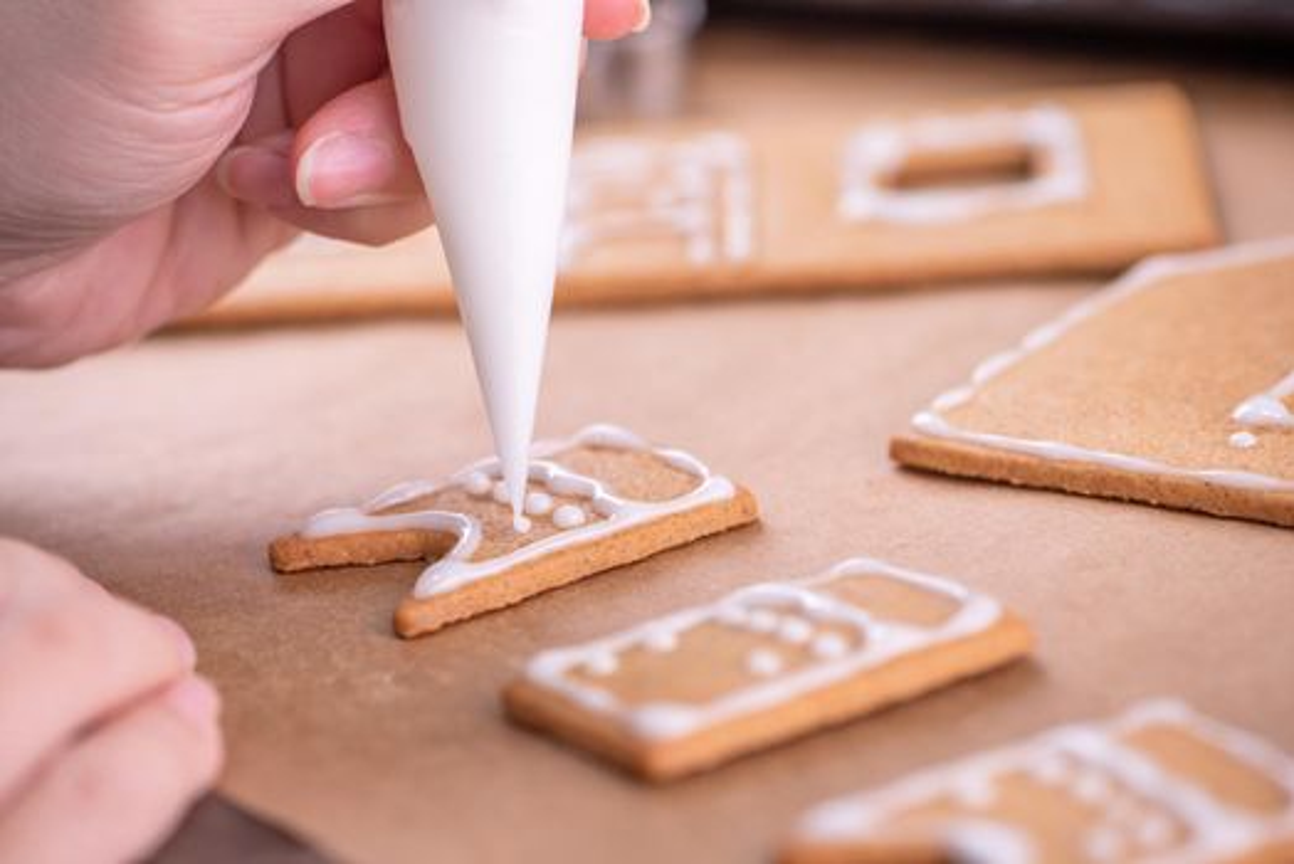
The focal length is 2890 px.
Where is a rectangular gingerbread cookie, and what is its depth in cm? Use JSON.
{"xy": [818, 211], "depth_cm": 40.0}
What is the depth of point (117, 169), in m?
0.298
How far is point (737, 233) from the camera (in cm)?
39.4
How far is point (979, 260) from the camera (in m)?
0.377
